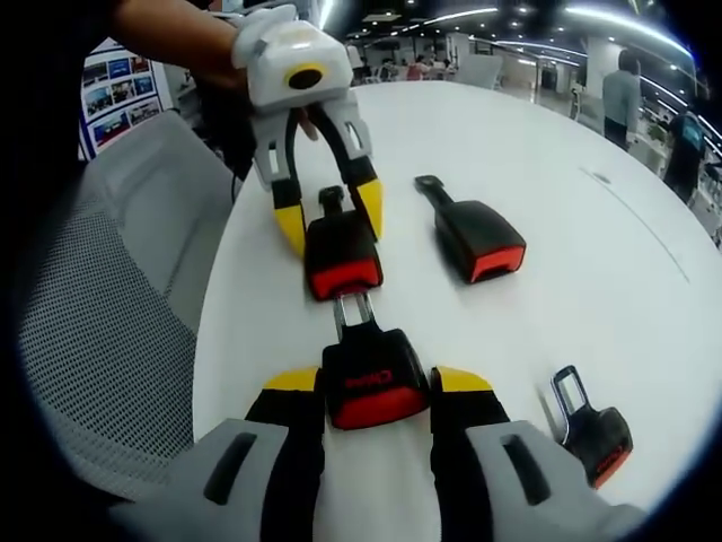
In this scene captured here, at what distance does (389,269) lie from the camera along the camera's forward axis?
0.588 ft

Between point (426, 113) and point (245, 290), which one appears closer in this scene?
point (245, 290)

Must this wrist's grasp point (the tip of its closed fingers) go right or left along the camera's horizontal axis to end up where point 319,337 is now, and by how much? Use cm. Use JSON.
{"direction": "left", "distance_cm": 3.6}

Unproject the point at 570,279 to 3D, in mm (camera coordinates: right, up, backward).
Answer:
(167, -10, -145)

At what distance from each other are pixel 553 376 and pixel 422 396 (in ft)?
0.280

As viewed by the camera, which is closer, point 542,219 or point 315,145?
point 542,219

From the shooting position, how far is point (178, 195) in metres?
0.247

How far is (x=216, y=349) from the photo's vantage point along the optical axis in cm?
14.7

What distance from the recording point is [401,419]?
100mm

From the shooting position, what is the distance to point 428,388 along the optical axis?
0.104 meters

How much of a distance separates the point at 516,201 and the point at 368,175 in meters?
0.167

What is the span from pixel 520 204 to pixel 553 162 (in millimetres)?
207

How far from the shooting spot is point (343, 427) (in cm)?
9.6

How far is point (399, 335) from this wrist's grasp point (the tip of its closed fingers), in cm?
2.7

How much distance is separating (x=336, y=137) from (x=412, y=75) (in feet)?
16.577

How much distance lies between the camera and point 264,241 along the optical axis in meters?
0.226

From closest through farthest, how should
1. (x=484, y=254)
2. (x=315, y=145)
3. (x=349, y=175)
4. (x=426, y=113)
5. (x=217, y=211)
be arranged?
(x=484, y=254)
(x=349, y=175)
(x=217, y=211)
(x=315, y=145)
(x=426, y=113)

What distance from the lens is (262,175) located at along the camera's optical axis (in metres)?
0.167

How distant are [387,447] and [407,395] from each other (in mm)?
35

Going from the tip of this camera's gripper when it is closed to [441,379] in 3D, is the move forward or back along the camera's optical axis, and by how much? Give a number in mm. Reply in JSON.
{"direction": "back", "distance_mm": 34}

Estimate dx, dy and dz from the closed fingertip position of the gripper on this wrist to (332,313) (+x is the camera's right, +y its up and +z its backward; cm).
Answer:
(-2.9, 3.0, -3.4)

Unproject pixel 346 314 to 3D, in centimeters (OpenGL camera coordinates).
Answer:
(-1.5, -3.2, -15.7)

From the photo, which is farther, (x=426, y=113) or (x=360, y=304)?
(x=426, y=113)

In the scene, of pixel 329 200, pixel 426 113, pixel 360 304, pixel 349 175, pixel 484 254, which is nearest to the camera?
pixel 484 254

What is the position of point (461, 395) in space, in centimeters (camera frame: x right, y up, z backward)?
(3.5, -4.9, -7.6)

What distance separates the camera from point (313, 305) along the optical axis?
16.5 centimetres

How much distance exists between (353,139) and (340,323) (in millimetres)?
141
